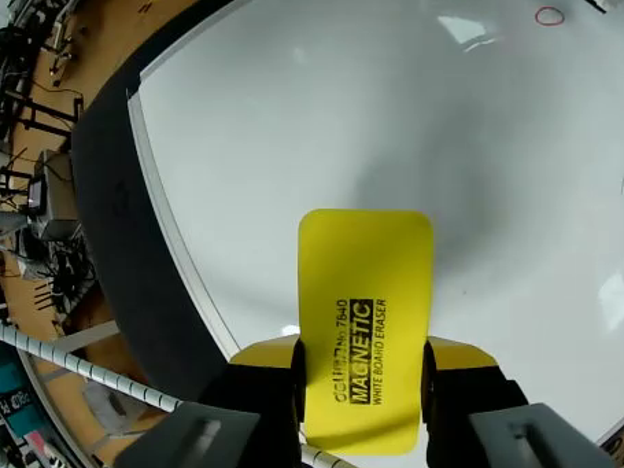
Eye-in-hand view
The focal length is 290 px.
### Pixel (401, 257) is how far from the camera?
about 3.6 inches

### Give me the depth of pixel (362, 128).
about 6.9 inches

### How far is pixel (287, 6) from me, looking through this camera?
about 7.4 inches

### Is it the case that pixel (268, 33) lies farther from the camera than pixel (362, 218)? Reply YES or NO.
YES

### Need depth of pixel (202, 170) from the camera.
about 8.1 inches

